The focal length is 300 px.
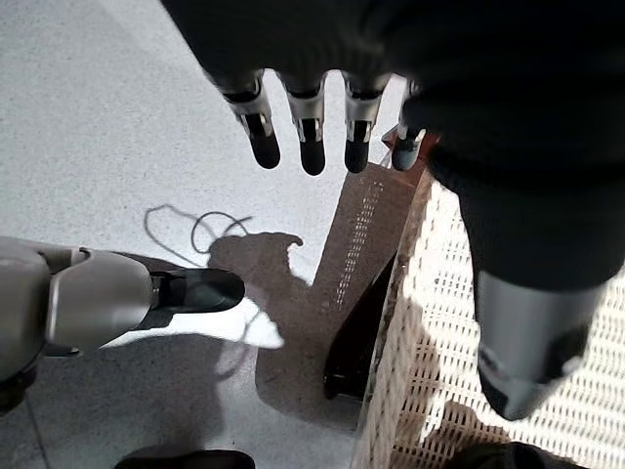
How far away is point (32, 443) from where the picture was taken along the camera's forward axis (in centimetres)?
42.2

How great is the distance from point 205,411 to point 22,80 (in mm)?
593

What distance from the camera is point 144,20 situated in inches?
20.95

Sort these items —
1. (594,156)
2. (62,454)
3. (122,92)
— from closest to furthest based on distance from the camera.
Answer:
(594,156) < (62,454) < (122,92)

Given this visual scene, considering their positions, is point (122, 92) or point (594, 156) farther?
point (122, 92)

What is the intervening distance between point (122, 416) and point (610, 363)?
586mm

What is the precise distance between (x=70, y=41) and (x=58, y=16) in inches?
1.95

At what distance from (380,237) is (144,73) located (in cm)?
51.0

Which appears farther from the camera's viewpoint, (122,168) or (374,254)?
(374,254)

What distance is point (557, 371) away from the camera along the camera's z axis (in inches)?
3.01

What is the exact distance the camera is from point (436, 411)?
0.779ft

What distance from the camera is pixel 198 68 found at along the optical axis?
1.795 ft

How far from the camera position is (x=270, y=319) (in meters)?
0.528

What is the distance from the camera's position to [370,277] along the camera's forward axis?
59.5 cm

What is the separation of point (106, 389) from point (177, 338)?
114mm

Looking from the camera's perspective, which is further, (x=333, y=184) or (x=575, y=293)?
(x=333, y=184)

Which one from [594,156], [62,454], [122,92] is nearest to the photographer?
[594,156]

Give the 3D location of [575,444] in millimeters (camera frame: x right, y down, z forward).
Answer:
(202, 151, 239)

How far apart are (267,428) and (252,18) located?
0.556m

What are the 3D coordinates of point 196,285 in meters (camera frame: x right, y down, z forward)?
(-0.187, 0.051, 0.469)

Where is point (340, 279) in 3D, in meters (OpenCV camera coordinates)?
(0.041, 0.052, 0.574)

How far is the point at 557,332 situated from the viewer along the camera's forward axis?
70 mm

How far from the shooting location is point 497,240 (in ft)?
0.212
